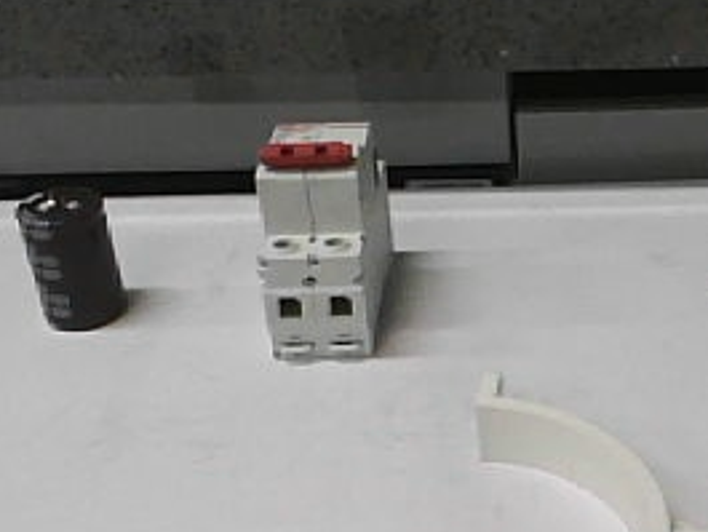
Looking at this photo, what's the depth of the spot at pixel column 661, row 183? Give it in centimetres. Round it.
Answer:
56 centimetres
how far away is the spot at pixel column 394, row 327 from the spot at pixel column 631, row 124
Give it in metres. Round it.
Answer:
0.15 metres
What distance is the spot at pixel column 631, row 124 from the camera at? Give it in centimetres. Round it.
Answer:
55 centimetres
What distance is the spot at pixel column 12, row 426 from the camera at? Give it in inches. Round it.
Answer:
18 inches
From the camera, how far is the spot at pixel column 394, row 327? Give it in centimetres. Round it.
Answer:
48 centimetres
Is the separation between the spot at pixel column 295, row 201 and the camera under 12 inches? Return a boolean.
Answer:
false
